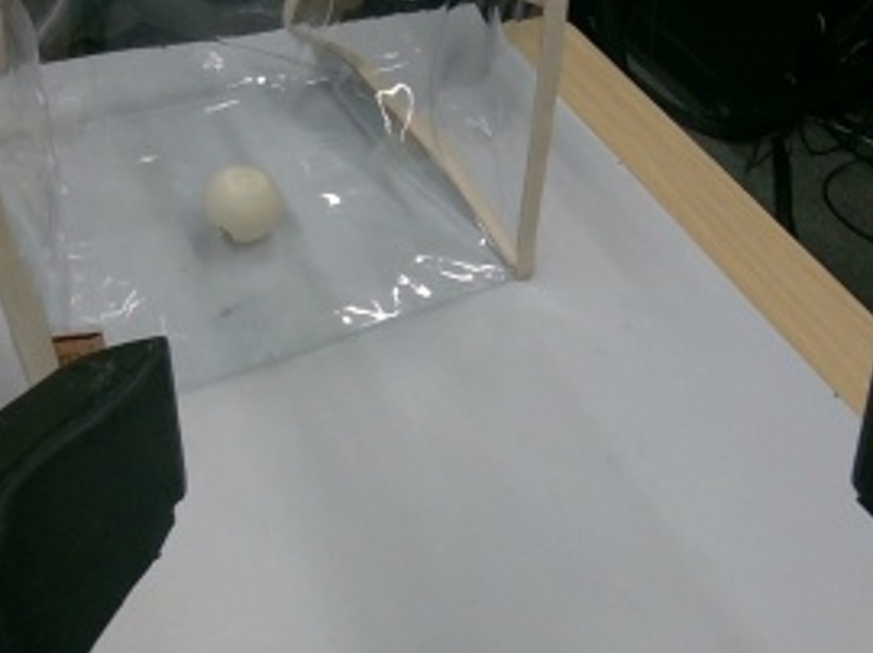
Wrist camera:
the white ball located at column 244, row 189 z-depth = 38.3 cm
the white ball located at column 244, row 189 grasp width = 4.3 cm
